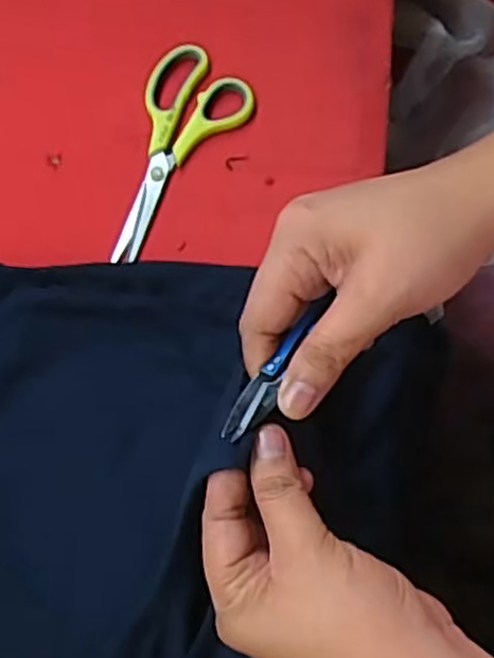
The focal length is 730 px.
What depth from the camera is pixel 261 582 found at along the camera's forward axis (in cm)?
29.7

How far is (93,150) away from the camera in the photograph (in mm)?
609

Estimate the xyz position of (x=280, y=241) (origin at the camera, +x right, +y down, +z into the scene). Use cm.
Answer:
(1.5, -3.5, 32.7)

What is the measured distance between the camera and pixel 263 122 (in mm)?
602

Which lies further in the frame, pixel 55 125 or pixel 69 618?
pixel 55 125

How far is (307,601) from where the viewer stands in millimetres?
281

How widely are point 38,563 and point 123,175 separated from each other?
302mm

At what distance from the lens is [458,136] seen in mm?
900

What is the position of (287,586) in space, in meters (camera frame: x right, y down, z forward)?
(0.017, 0.107, 0.286)

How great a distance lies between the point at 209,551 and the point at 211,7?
1.551 feet

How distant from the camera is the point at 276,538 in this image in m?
0.299

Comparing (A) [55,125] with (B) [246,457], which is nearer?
(B) [246,457]

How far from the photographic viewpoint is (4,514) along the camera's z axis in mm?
498

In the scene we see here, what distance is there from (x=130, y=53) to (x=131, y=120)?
2.22 inches

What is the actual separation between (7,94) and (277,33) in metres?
0.218

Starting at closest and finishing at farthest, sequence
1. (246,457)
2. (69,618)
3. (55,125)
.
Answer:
(246,457)
(69,618)
(55,125)

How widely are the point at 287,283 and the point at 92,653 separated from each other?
294 mm

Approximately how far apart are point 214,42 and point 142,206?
0.143 m

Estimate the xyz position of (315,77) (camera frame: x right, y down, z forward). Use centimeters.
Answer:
(5.5, -19.2, 62.1)

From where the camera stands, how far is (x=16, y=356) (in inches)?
20.48

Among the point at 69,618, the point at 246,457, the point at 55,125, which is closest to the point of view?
the point at 246,457

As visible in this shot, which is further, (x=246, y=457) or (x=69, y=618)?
(x=69, y=618)

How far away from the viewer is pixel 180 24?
0.628 m
